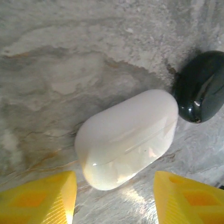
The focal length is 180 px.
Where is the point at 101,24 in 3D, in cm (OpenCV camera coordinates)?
(-0.5, -3.6, 7.5)

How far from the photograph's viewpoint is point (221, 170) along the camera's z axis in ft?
1.11

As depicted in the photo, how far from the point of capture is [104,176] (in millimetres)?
91

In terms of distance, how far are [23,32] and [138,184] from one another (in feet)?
0.47

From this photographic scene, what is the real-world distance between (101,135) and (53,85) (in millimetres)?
31

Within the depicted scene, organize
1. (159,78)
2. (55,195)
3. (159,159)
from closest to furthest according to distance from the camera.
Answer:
(55,195)
(159,78)
(159,159)

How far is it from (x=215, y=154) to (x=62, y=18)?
28.0 centimetres

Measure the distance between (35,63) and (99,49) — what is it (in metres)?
0.03

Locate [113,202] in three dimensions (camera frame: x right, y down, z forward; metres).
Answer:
(0.001, 0.074, 0.148)

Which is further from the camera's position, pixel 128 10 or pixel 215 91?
pixel 215 91

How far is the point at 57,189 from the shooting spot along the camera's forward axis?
7.1 centimetres

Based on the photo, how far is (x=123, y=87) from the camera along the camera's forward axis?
0.323 feet

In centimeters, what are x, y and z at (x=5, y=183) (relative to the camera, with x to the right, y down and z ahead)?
(-4.8, 3.2, 8.2)

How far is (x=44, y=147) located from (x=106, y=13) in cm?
6.5

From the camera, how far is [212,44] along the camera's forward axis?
0.13m

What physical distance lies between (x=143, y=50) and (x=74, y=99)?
4.4 cm

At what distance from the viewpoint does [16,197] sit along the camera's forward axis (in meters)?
0.06

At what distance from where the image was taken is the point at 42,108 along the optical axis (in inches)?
3.00

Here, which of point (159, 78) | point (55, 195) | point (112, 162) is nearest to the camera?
point (55, 195)

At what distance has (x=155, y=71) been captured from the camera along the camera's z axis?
0.354ft

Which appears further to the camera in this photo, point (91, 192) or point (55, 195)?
point (91, 192)

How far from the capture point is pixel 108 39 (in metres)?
0.08
